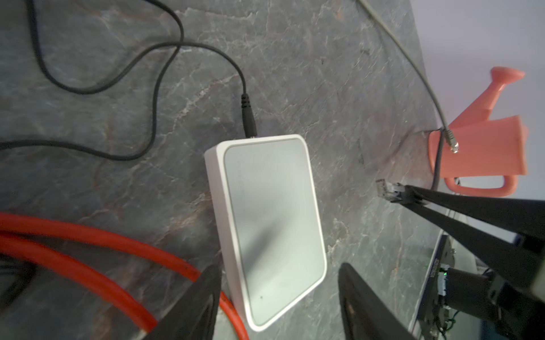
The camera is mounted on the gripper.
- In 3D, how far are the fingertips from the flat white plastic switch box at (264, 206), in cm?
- 4 centimeters
